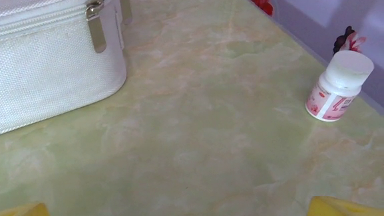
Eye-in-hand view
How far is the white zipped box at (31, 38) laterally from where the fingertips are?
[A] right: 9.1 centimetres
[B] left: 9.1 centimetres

[B]

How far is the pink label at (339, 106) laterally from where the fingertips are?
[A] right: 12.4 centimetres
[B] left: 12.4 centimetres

[A]

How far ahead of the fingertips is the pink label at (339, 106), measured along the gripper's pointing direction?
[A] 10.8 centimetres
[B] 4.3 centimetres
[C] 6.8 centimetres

[A]

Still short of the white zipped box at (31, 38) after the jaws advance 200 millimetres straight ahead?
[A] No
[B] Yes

[A]

